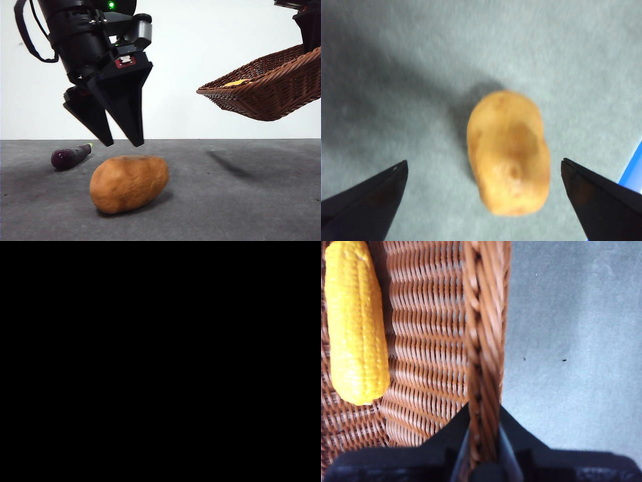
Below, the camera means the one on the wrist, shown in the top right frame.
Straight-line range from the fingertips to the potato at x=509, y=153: 0.9 in.
